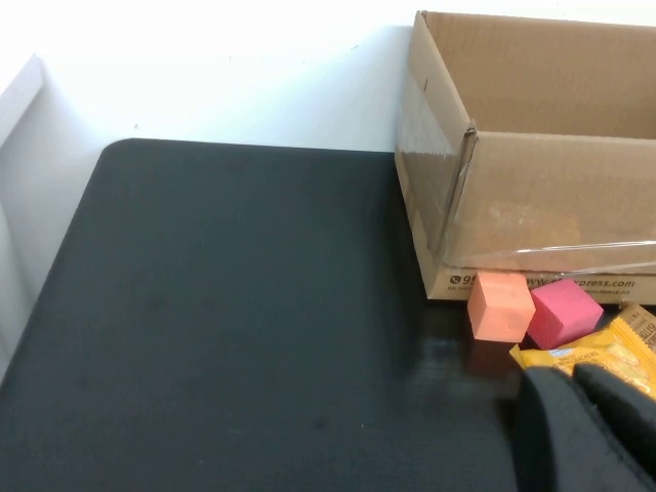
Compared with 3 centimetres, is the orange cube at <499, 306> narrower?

no

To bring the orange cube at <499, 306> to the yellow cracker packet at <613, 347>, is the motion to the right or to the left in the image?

right

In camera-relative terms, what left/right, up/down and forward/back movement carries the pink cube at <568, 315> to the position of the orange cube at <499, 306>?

left: 4.9 centimetres / up: 0.6 centimetres / back: 0.4 centimetres

